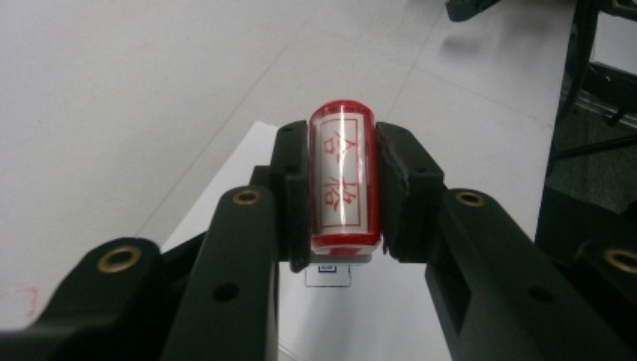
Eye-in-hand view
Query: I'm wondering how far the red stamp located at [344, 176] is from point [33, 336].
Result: roughly 7.8 centimeters
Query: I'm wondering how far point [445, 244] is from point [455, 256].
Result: roughly 0.8 centimeters
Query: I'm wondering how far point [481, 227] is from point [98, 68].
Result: roughly 26.0 centimeters
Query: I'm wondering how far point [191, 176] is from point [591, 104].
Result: roughly 143.8 centimeters
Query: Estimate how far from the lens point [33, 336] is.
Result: Close to 4.2 centimeters.
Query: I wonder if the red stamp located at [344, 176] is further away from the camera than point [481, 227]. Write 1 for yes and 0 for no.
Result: 1
